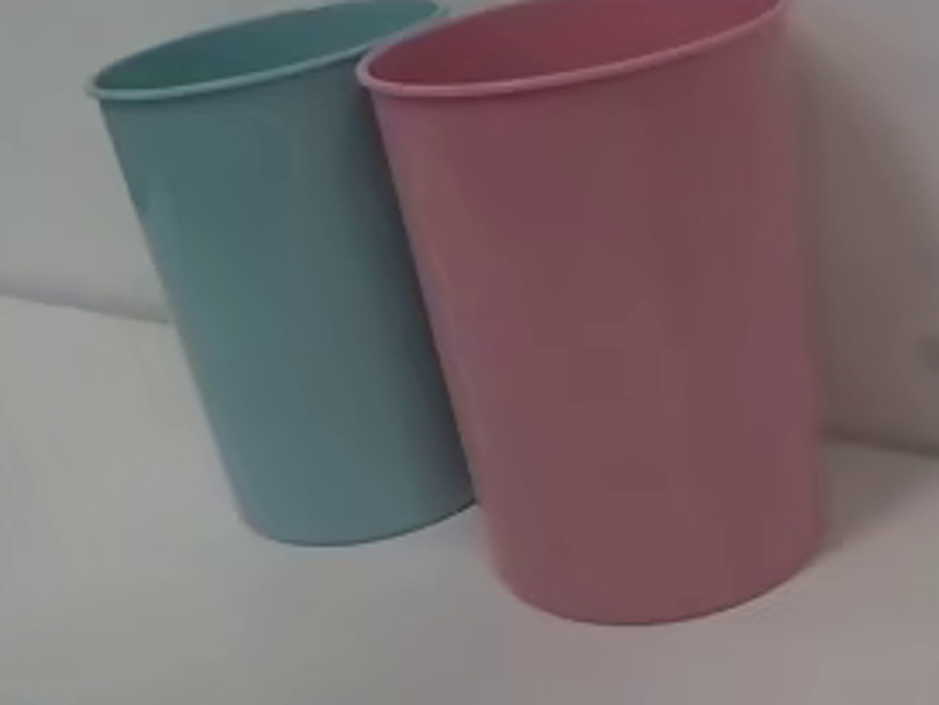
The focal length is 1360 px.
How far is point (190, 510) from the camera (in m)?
0.679
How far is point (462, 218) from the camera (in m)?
0.477
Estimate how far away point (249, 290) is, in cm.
57.1
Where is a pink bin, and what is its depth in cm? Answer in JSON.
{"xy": [610, 252], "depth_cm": 46.2}
